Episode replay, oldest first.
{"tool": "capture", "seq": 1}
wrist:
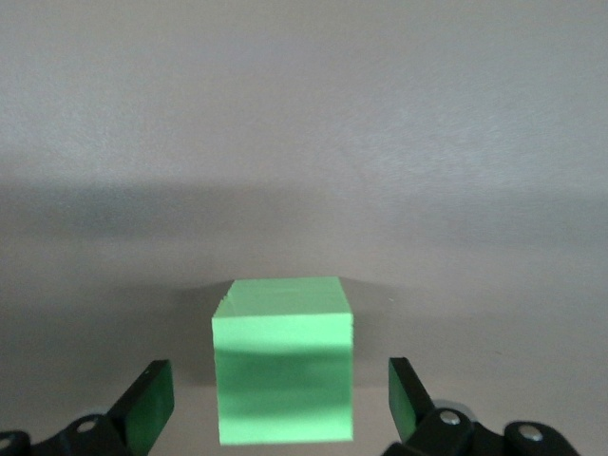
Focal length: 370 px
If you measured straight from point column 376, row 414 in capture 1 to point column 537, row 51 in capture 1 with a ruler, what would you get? Best guess: 232 mm.
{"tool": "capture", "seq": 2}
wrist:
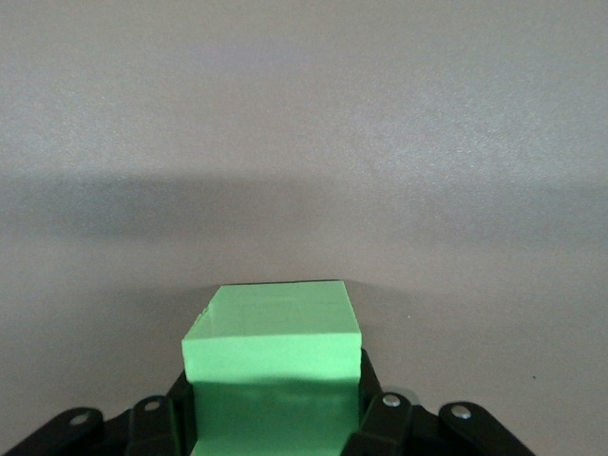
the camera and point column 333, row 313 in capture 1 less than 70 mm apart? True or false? False.
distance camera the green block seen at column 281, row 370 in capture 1 Estimated at 158 mm.
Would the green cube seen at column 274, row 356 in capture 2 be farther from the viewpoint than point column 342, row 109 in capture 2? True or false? False.
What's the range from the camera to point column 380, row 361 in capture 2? Depth: 192 mm.
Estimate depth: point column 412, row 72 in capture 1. Roughly 201 mm from the viewpoint.
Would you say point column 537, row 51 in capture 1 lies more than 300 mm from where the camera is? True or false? False.
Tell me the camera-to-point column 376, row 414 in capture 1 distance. Depth: 232 mm.
